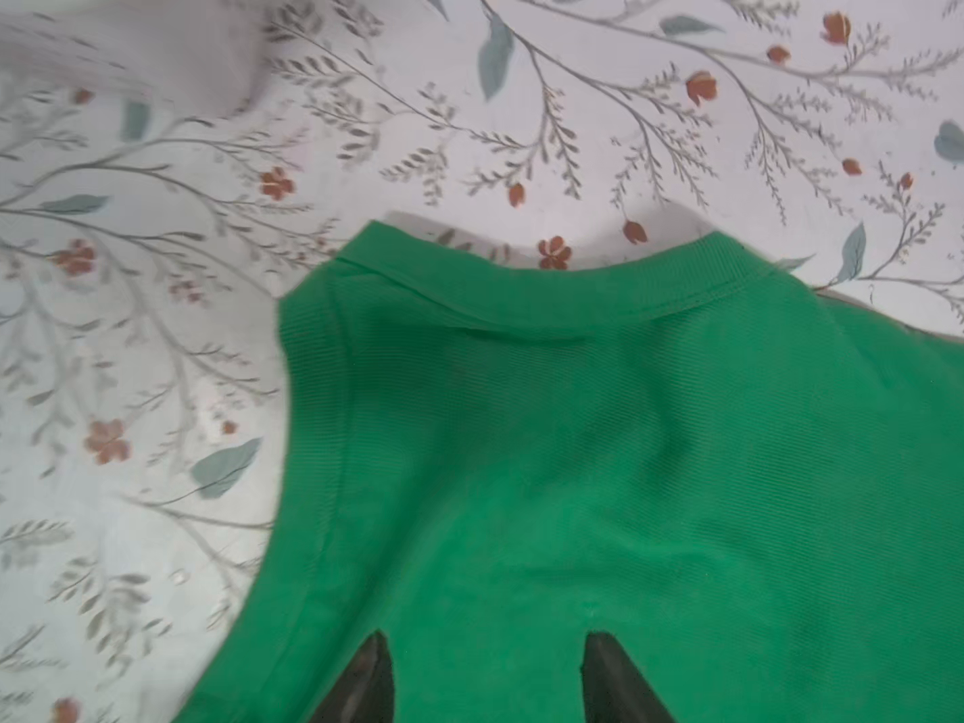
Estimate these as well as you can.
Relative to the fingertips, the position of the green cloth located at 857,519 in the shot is higher.
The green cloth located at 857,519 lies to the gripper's right.
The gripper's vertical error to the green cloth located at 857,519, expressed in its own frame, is 4.5 cm down.
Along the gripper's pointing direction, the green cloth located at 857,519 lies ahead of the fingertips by 9.4 cm.
